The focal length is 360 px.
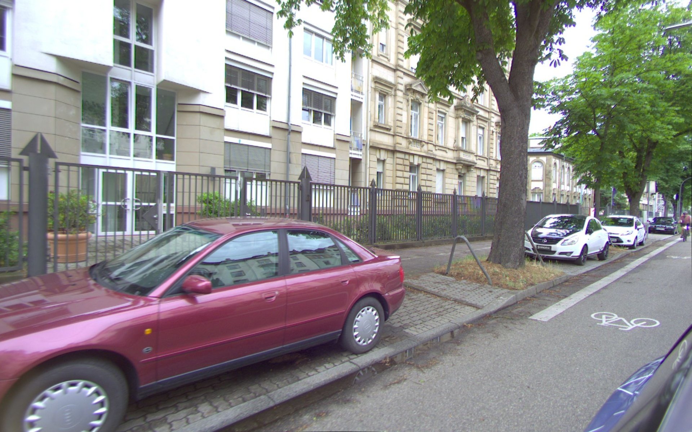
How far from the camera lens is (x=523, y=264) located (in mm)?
8042

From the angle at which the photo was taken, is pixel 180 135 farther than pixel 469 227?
No

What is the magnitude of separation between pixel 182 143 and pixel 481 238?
12969 millimetres

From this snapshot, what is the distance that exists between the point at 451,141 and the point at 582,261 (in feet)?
53.7

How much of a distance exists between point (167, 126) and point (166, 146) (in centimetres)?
87

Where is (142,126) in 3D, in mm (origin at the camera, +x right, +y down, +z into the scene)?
(-8585, -3529, 15410)

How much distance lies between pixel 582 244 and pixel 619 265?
1519mm

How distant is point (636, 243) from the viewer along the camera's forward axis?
52.4 ft

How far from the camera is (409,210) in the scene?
41.5 feet

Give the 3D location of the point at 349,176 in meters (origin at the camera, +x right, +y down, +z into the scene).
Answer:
(0.40, -1.78, 18.70)

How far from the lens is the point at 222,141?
551 inches

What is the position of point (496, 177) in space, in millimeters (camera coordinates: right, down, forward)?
(13015, -2764, 30089)

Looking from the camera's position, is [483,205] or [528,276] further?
[483,205]

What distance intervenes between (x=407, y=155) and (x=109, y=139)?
50.0 ft

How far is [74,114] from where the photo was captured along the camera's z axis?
1112 centimetres

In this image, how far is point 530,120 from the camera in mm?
7955

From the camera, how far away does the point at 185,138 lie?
1330cm

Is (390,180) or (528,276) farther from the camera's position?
(390,180)

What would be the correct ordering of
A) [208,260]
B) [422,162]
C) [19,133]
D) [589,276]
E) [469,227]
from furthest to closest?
[422,162] > [469,227] > [19,133] > [589,276] > [208,260]

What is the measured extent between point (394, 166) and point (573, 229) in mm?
11542

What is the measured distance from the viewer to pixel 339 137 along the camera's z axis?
18036 mm

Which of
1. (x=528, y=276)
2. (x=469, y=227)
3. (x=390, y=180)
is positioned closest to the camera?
(x=528, y=276)

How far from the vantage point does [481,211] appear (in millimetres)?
16350
